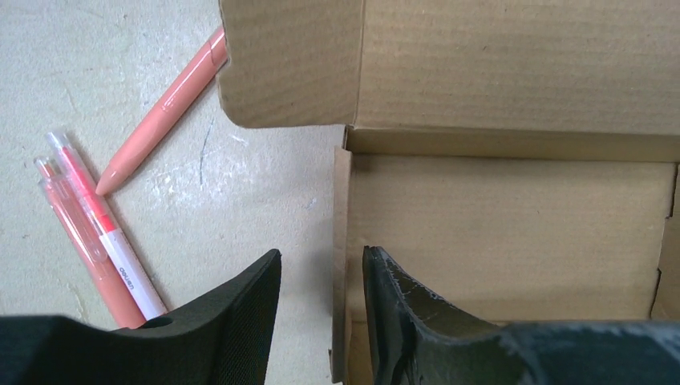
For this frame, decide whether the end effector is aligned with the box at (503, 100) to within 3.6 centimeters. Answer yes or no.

no

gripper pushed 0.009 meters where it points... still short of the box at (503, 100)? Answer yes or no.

yes

